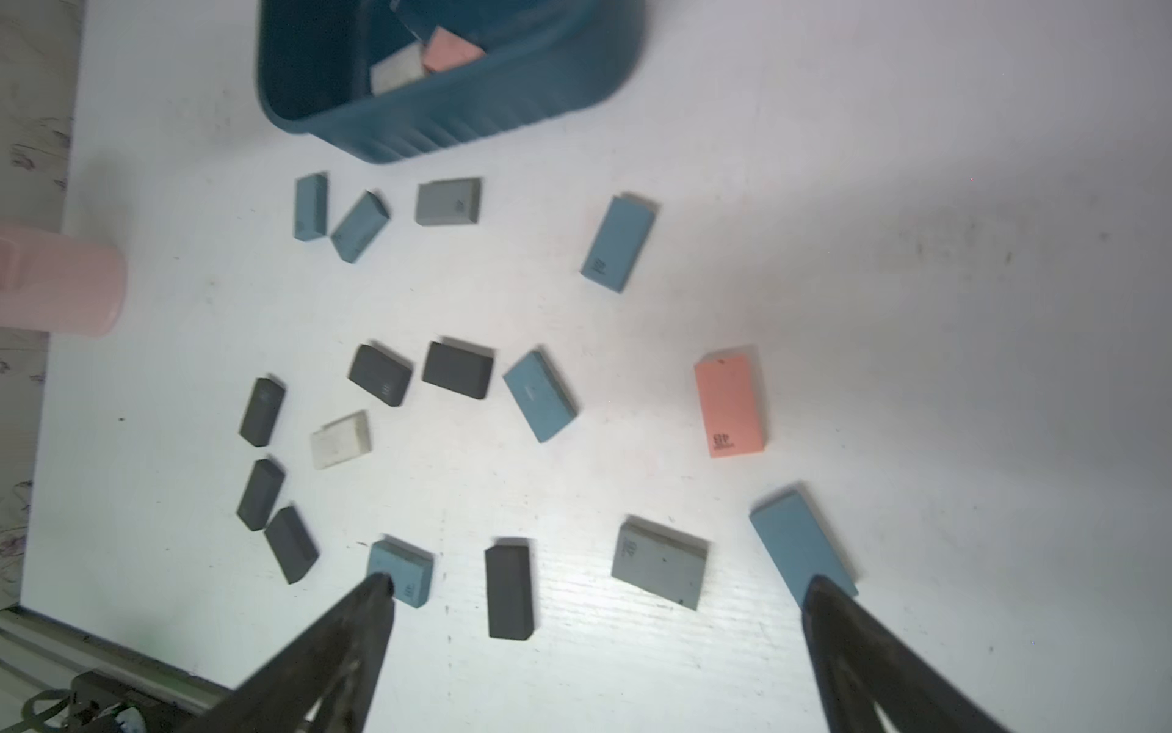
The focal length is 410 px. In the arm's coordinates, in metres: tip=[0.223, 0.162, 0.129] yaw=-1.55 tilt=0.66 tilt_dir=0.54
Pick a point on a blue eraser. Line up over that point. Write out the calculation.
Blue eraser: at (787, 528)
Going straight down, the gripper lands at: (677, 495)
Error right in the image ~ 0.050 m
Error up in the image ~ -0.008 m
Image right, in the arm's axes = (cos(yaw), sin(yaw)) = (cos(-1.55), sin(-1.55)) = (0.021, -1.000)
Image up, in the arm's axes = (-sin(yaw), cos(yaw)) = (1.000, 0.021)
Move = error right * image right + error up * image up = 0.050 * (0.021, -1.000) + (-0.008) * (1.000, 0.021) = (-0.007, -0.050) m
New position = tip + move = (0.223, 0.162) + (-0.007, -0.050) = (0.216, 0.112) m
Distance to move = sqrt((-0.007)**2 + (-0.050)**2) = 0.050 m
Lined up before the move (within 0.02 m)? 0.050 >= 0.02, so no
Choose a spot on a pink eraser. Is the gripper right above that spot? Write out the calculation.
Pink eraser: at (722, 375)
Going straight down, the gripper lands at: (677, 495)
Error right in the image ~ 0.023 m
Error up in the image ~ 0.057 m
Image right, in the arm's axes = (cos(yaw), sin(yaw)) = (cos(-1.55), sin(-1.55)) = (0.021, -1.000)
Image up, in the arm's axes = (-sin(yaw), cos(yaw)) = (1.000, 0.021)
Move = error right * image right + error up * image up = 0.023 * (0.021, -1.000) + 0.057 * (1.000, 0.021) = (0.057, -0.022) m
New position = tip + move = (0.223, 0.162) + (0.057, -0.022) = (0.280, 0.140) m
Distance to move = sqrt(0.057**2 + (-0.022)**2) = 0.061 m
Lined up (within 0.02 m)? 0.061 >= 0.02, so no
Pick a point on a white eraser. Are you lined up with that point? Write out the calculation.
White eraser: at (339, 441)
Going straight down, the gripper lands at: (677, 495)
Error right in the image ~ -0.231 m
Error up in the image ~ 0.017 m
Image right, in the arm's axes = (cos(yaw), sin(yaw)) = (cos(-1.55), sin(-1.55)) = (0.021, -1.000)
Image up, in the arm's axes = (-sin(yaw), cos(yaw)) = (1.000, 0.021)
Move = error right * image right + error up * image up = -0.231 * (0.021, -1.000) + 0.017 * (1.000, 0.021) = (0.012, 0.231) m
New position = tip + move = (0.223, 0.162) + (0.012, 0.231) = (0.235, 0.393) m
Distance to move = sqrt(0.012**2 + 0.231**2) = 0.231 m
Lined up (within 0.02 m)? 0.231 >= 0.02, so no
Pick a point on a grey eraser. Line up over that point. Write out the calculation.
Grey eraser: at (449, 200)
Going straight down, the gripper lands at: (677, 495)
Error right in the image ~ -0.144 m
Error up in the image ~ 0.165 m
Image right, in the arm's axes = (cos(yaw), sin(yaw)) = (cos(-1.55), sin(-1.55)) = (0.021, -1.000)
Image up, in the arm's axes = (-sin(yaw), cos(yaw)) = (1.000, 0.021)
Move = error right * image right + error up * image up = -0.144 * (0.021, -1.000) + 0.165 * (1.000, 0.021) = (0.162, 0.147) m
New position = tip + move = (0.223, 0.162) + (0.162, 0.147) = (0.385, 0.309) m
Distance to move = sqrt(0.162**2 + 0.147**2) = 0.219 m
Lined up before the move (within 0.02 m)? 0.219 >= 0.02, so no
